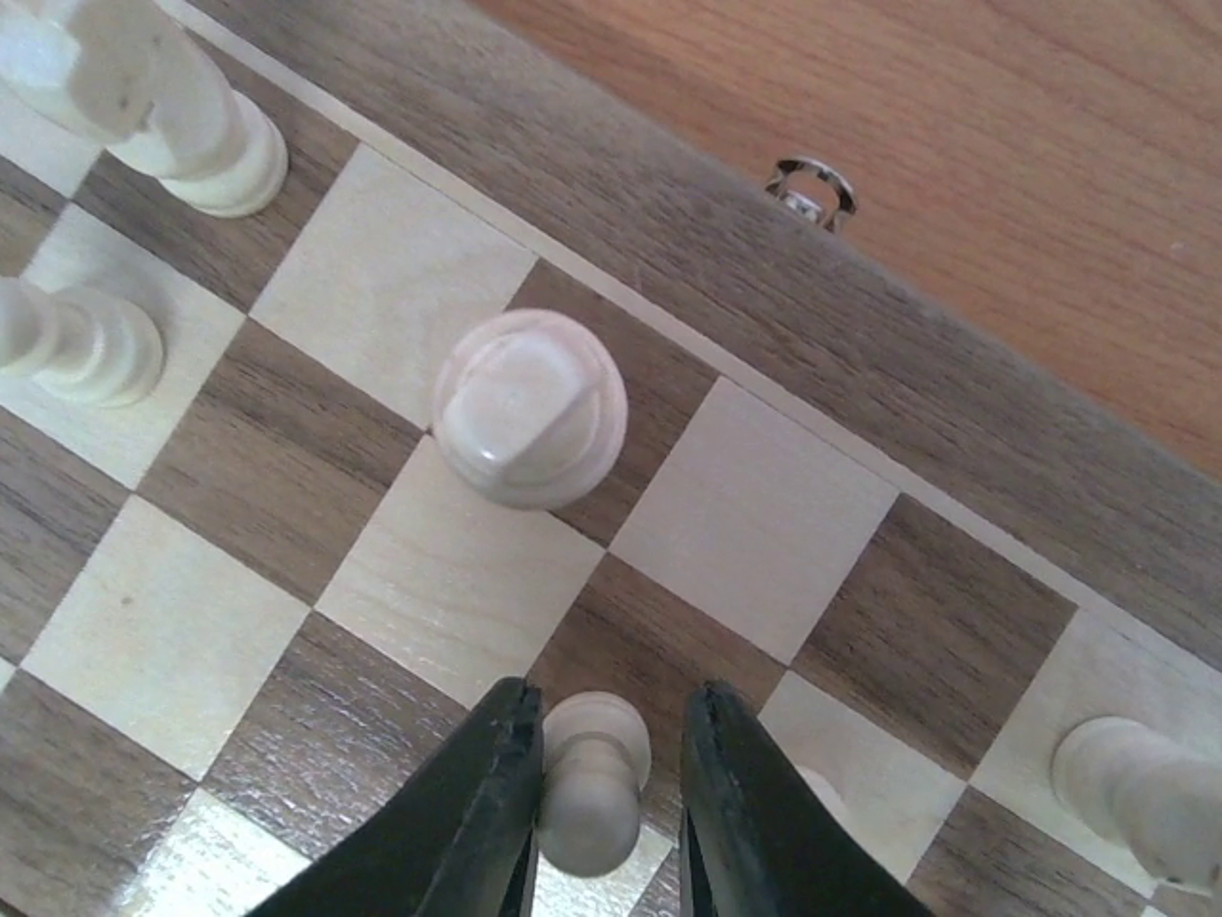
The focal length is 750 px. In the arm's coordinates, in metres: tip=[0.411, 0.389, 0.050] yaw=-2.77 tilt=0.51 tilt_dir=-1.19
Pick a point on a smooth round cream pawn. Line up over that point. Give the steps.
Smooth round cream pawn: at (596, 736)
Where the gripper would land: (622, 696)
Gap right in the image ≈ -0.003 m
Gap up in the image ≈ -0.003 m
Image right, in the arm's axes = (cos(yaw), sin(yaw)) = (cos(-2.77), sin(-2.77)) = (-0.932, -0.363)
Image up, in the arm's axes = (-sin(yaw), cos(yaw)) = (0.363, -0.932)
Move = gap right · image right + gap up · image up = -0.003 · (-0.932, -0.363) + (-0.003) · (0.363, -0.932) = (0.002, 0.004) m
New position = tip + move = (0.411, 0.389) + (0.002, 0.004) = (0.413, 0.393) m
Length of the move = √(0.002² + 0.004²) = 0.004 m
Lined up to begin with (within 0.02 m)? 0.004 < 0.02, so yes
